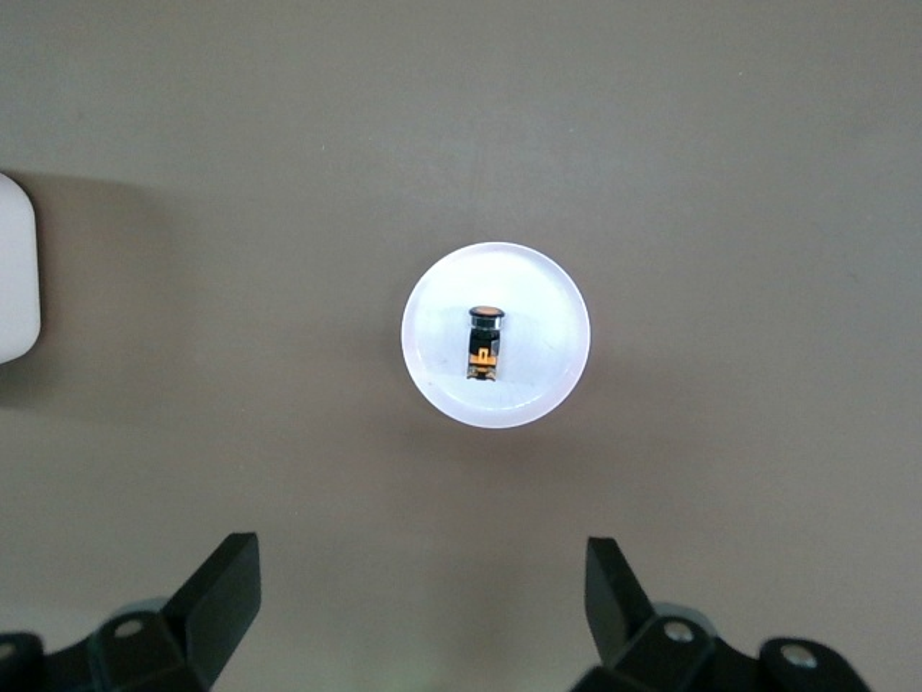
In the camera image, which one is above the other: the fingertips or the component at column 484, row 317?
The component at column 484, row 317 appears above the fingertips in the camera image.
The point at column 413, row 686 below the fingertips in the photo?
Yes.
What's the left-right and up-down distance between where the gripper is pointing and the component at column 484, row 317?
Roughly 3.3 cm right and 4.6 cm up.
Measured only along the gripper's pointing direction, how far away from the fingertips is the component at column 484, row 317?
Around 37.0 cm to go.
